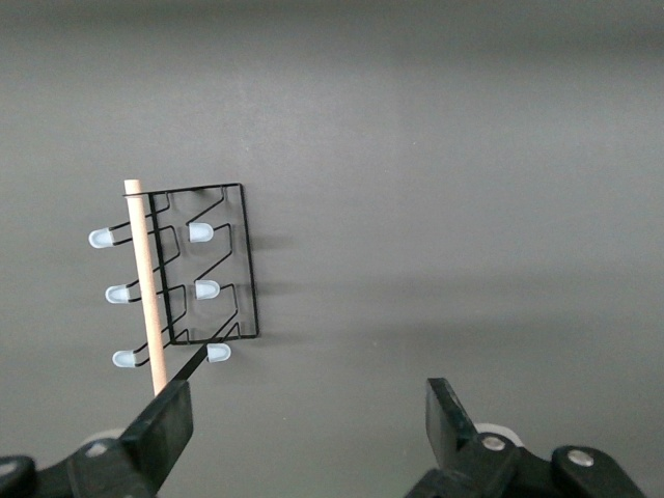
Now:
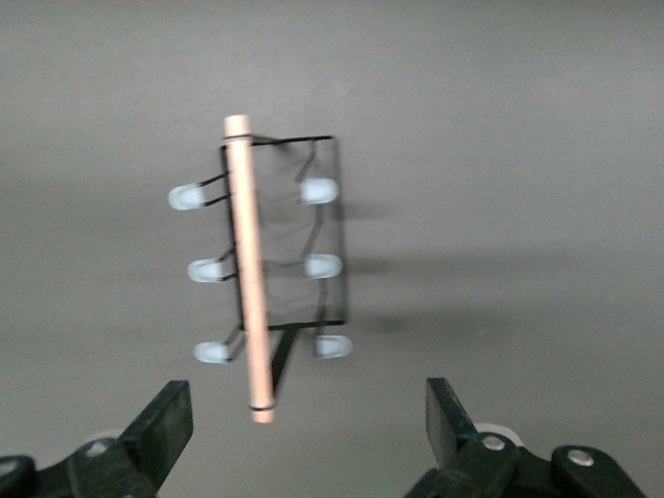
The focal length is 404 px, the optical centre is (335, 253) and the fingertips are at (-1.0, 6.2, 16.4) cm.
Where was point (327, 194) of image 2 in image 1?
[208, 234]
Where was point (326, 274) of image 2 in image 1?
[210, 296]
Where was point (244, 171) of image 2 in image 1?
[137, 220]
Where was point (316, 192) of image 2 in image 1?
[200, 233]
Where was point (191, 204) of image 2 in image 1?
[106, 244]
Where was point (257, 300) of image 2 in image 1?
[152, 316]
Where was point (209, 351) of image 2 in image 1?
[121, 357]
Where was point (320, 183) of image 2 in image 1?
[202, 225]
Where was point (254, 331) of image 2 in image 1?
[150, 340]
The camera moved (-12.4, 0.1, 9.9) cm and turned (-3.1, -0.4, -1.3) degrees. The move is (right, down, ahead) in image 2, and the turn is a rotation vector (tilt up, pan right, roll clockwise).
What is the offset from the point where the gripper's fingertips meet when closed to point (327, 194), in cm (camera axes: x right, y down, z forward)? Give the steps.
In image 1: (208, 234)
Lens distortion: small
With the camera's turn undone = (208, 234) rotated by (3.1, 0.4, 1.3) degrees = (211, 209)
Shift in x = 211 - 327 = -116 px
Pixels from centre = 211 - 335 = -124 px
Depth = (focal length · move right - pixels from centre · move ahead) / shift = (404 · (-12.4) - (-124) · 9.9) / (-116) = (-5009.6 - (-1227.6)) / (-116) = -3782 / (-116) = 32.6 cm
Right of the camera = (x - centre x) · depth / focal length = (327 - 335) · 32.6 / 404 = -0.6 cm
Down from the camera = (y - centre y) · depth / focal length = (194 - 253) · 32.6 / 404 = -4.8 cm
From the fingertips = (right, down, depth) - fingertips = (-0.6, -4.8, 32.6) - (-1.0, 6.2, 16.4) = (0.4, -11.0, 16.2) cm
Between the fingers? no
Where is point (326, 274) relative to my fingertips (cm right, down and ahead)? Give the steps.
In image 1: (210, 296)
Lens distortion: small
With the camera's turn undone = (210, 296) rotated by (3.1, 0.4, 1.3) degrees = (213, 271)
Shift in x = 213 - 326 = -113 px
Pixels from centre = 213 - 335 = -122 px
Depth = (focal length · move right - pixels from centre · move ahead) / shift = (404 · (-12.4) - (-122) · 9.9) / (-113) = (-5009.6 - (-1207.8)) / (-113) = -3801.8 / (-113) = 33.6 cm
Right of the camera = (x - centre x) · depth / focal length = (326 - 335) · 33.6 / 404 = -0.7 cm
Down from the camera = (y - centre y) · depth / focal length = (274 - 253) · 33.6 / 404 = 1.7 cm
From the fingertips = (right, down, depth) - fingertips = (-0.7, 1.7, 33.6) - (-1.0, 6.2, 16.4) = (0.3, -4.5, 17.2) cm
Between the fingers? no
